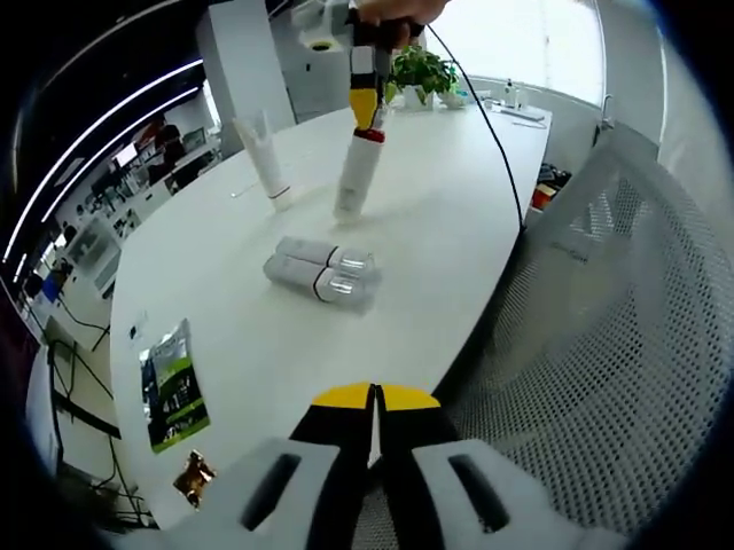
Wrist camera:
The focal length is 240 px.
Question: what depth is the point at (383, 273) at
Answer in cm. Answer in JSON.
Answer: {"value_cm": 26.0}

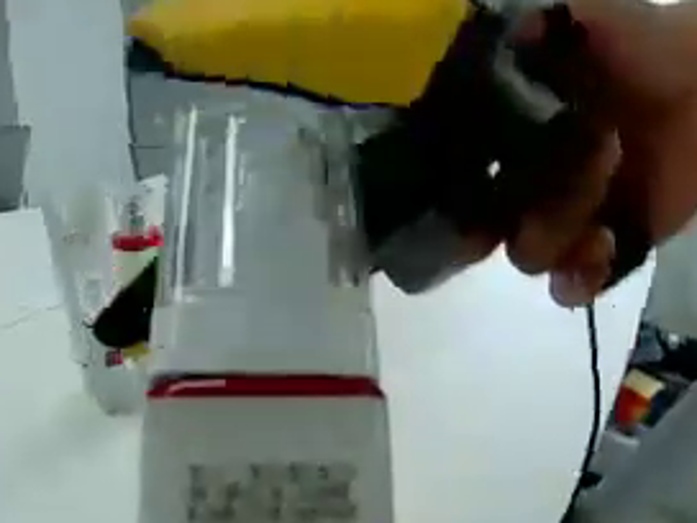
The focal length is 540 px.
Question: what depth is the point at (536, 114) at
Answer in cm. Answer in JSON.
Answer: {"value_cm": 10.3}

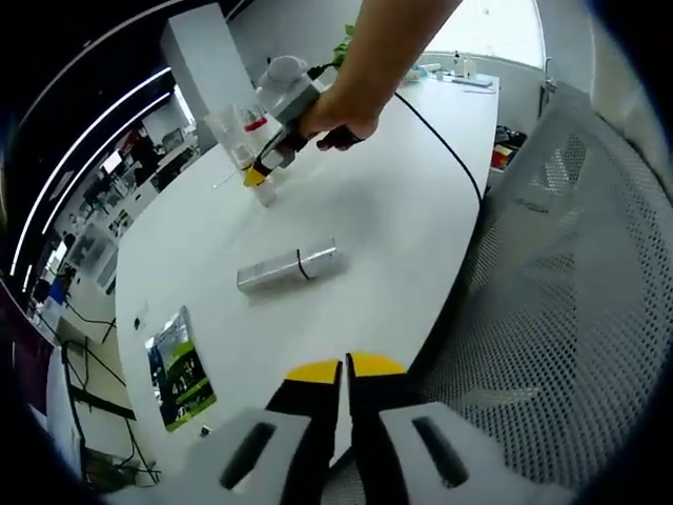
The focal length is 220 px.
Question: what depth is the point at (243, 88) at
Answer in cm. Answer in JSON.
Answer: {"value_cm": 209.3}

